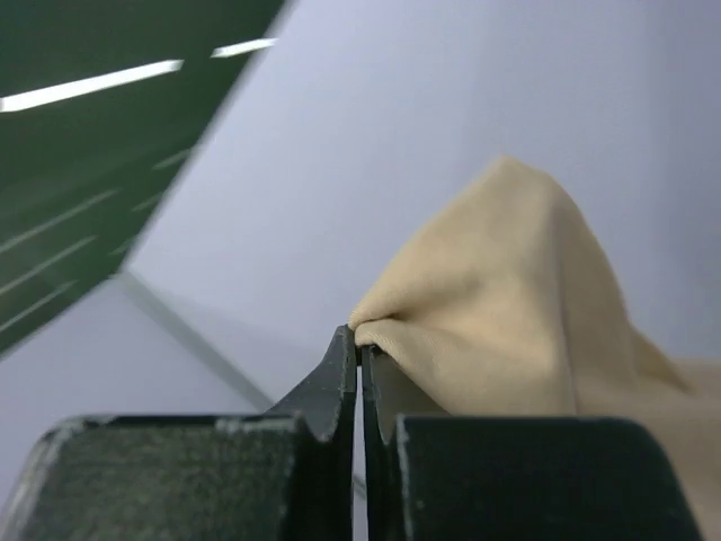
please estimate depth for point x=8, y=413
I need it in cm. About 74.6 centimetres
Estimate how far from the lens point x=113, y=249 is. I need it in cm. About 244.3 centimetres
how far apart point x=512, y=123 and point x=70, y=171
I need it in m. About 2.065 metres
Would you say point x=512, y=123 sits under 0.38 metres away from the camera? No
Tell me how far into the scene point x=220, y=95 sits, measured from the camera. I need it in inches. About 87.1 inches
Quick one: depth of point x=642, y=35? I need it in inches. About 17.6 inches
